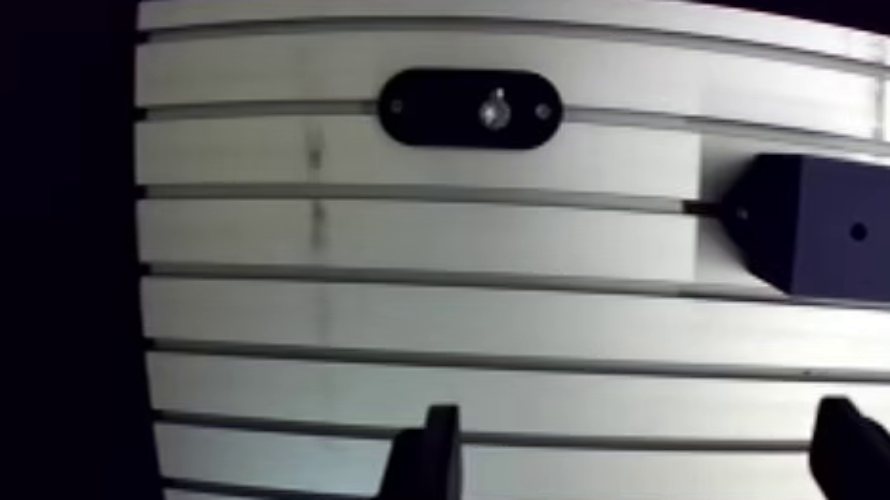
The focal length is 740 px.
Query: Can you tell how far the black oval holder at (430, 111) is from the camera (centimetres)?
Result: 39.6 centimetres
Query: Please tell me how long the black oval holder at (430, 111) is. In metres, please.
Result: 0.105 metres
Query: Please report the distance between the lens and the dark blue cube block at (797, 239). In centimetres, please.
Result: 35.7 centimetres
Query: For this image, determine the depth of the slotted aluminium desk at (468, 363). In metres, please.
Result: 0.450 metres
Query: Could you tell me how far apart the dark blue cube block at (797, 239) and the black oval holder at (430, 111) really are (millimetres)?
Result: 211 millimetres
